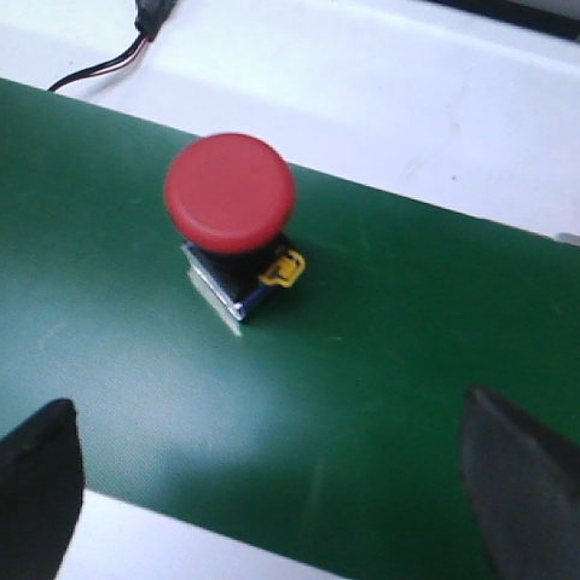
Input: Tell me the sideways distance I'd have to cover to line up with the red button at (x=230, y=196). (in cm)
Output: 1.3 centimetres left
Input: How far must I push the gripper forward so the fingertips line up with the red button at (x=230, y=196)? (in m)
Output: 0.061 metres
